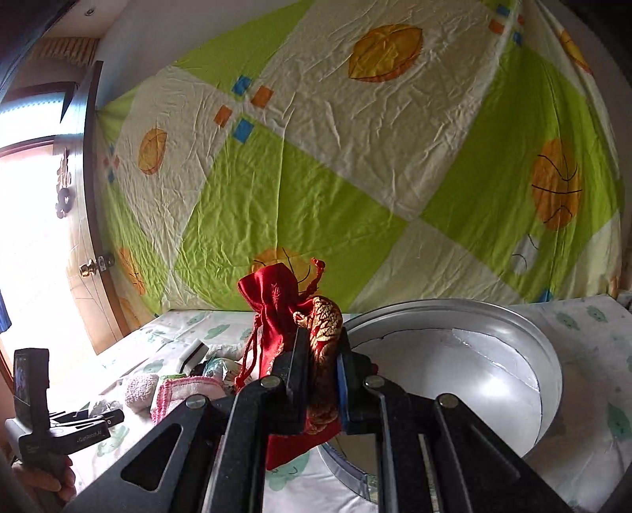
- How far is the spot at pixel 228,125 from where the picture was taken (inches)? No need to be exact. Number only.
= 15
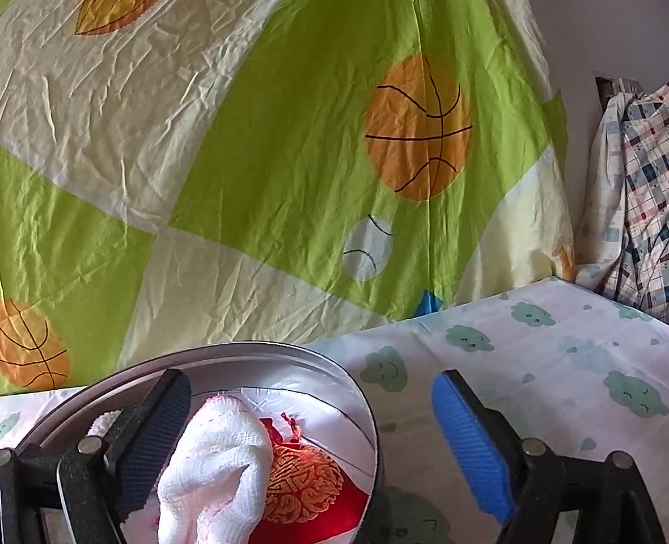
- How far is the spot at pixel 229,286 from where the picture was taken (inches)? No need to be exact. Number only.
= 15
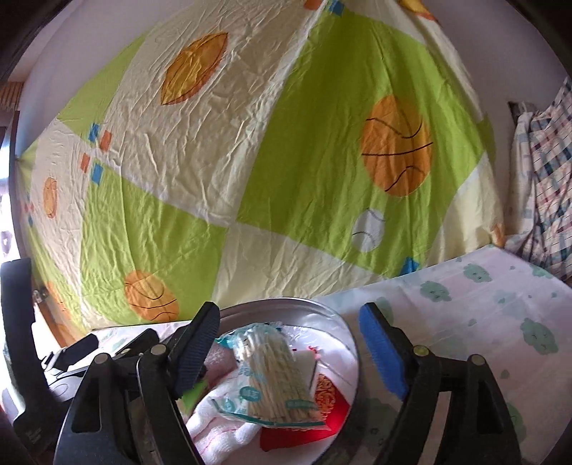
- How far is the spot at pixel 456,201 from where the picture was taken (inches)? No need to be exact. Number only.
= 12
